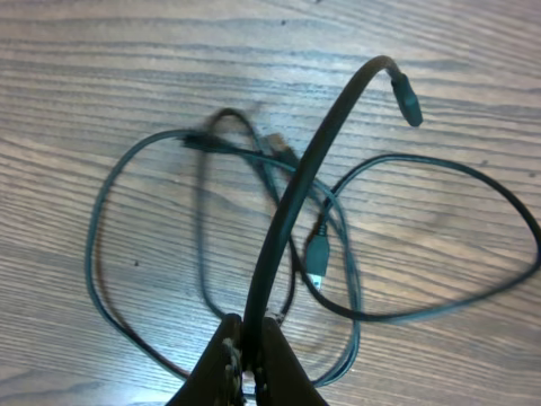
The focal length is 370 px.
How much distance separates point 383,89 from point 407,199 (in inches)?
3.08

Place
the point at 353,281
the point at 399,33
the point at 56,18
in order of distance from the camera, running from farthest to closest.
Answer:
the point at 353,281, the point at 399,33, the point at 56,18

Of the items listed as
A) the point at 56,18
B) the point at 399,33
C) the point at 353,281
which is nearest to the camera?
the point at 56,18

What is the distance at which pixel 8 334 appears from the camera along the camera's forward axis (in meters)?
0.249

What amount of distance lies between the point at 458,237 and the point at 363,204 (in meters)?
0.078

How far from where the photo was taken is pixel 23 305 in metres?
0.247

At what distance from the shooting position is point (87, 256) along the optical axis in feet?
0.807

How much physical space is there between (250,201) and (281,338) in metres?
0.179

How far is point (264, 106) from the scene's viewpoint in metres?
0.244

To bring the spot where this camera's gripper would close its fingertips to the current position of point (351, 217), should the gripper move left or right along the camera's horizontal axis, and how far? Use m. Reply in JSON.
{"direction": "right", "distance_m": 0.062}

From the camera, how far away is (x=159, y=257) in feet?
0.830

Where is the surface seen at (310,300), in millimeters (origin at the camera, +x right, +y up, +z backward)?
(29, -72, -271)

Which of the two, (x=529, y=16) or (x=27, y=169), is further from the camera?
(x=529, y=16)

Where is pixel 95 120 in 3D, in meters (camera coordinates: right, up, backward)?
(-0.114, 0.054, -0.233)

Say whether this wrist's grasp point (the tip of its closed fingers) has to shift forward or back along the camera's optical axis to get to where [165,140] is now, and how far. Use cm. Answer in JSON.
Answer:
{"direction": "forward", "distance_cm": 14.5}

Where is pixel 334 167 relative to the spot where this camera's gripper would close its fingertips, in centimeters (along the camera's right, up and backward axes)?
(4.9, 5.9, -16.1)

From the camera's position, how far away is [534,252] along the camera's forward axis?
11.23 inches

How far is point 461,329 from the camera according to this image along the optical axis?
29.0 cm

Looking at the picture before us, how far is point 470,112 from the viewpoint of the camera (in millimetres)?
261

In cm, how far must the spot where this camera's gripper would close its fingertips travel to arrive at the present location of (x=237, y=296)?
17.3

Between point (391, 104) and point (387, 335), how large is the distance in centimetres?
17.1

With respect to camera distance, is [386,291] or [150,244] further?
[386,291]

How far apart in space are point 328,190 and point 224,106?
0.091 meters

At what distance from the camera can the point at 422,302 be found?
282 millimetres

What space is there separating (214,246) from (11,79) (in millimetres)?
169

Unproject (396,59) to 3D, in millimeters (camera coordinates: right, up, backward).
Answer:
(84, 96, -249)

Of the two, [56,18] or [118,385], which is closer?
[56,18]
